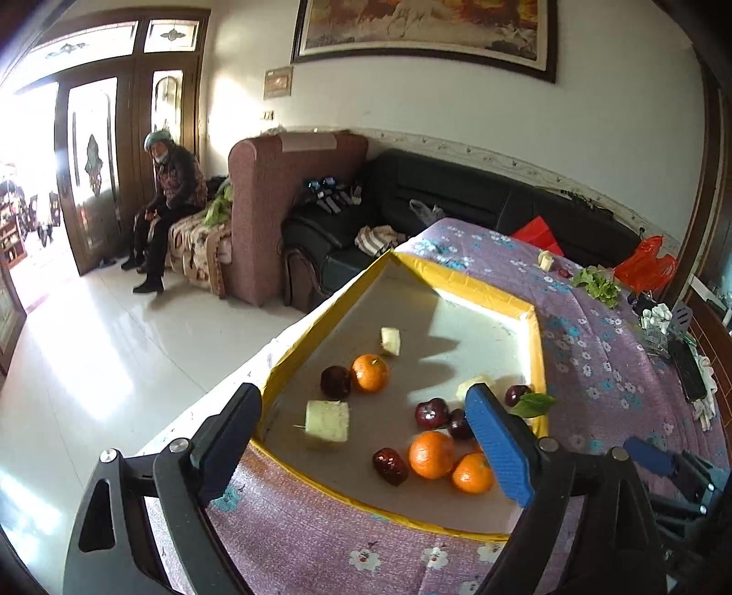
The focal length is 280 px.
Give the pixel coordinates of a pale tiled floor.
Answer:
(114, 347)

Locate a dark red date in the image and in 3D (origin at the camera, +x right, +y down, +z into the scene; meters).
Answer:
(389, 466), at (0.018, 0.113, 0.178)

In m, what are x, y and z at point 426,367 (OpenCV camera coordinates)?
(0.064, 0.062, 0.285)

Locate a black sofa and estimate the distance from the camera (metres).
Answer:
(457, 192), 1.411 metres

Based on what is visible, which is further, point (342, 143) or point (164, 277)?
point (164, 277)

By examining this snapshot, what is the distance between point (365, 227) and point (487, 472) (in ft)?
4.228

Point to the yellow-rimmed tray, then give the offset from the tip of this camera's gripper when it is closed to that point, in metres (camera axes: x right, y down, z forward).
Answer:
(484, 288), offset (0.168, -0.063, 0.238)

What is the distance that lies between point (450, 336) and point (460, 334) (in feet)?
0.053

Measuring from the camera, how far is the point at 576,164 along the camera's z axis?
3.822 feet

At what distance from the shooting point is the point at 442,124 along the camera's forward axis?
1448 millimetres

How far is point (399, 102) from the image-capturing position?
4.849 feet

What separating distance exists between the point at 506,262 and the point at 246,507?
2.021 feet

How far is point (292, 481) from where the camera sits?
174mm

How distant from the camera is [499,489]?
0.178 m

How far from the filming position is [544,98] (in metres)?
1.054

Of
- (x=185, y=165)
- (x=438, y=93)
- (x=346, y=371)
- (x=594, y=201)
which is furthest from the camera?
(x=185, y=165)

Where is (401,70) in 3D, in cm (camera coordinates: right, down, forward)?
(24.0, -154.9, 134.2)

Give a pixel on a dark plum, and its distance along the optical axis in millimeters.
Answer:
(335, 381), 228 millimeters

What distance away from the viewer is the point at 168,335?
4.153 feet

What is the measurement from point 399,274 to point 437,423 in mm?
239

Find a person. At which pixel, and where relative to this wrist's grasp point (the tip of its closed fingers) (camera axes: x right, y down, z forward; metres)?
(174, 201), offset (-1.349, -0.788, 1.425)

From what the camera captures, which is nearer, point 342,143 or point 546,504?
point 546,504

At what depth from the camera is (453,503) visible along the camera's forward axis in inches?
6.68
